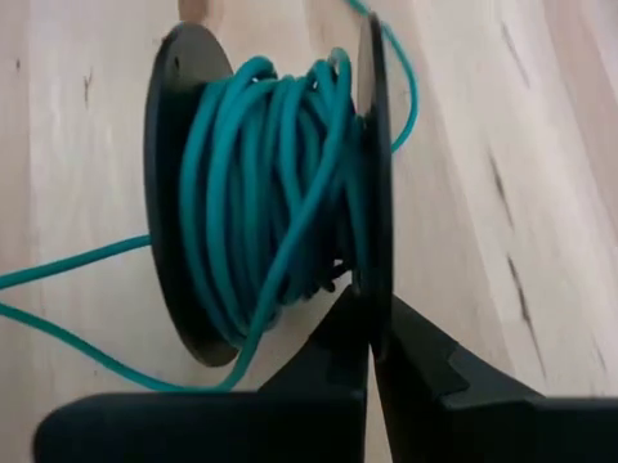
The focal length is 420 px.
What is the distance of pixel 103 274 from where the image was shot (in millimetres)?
116

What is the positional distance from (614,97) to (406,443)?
7.07 inches

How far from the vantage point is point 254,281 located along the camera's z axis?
83 mm

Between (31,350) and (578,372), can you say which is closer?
(31,350)

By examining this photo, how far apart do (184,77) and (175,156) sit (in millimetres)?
17

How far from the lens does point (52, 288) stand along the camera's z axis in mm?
113

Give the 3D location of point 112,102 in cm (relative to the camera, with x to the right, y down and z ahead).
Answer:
(-6.0, -3.9, 13.0)

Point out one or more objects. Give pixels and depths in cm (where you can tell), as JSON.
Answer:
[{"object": "spool", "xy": [182, 193], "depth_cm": 7.9}, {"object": "teal cord", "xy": [272, 180]}]

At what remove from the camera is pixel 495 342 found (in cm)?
13.1

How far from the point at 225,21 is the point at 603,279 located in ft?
0.536

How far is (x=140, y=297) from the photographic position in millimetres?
117

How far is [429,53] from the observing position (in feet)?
0.519

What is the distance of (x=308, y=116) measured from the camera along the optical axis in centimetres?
8.6

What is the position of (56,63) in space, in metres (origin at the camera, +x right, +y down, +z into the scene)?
(-0.077, -0.051, 0.130)

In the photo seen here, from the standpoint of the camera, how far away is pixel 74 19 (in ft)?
0.444

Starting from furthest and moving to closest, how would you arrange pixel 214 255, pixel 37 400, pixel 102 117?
pixel 102 117 > pixel 37 400 > pixel 214 255

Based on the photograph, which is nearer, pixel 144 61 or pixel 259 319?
pixel 259 319
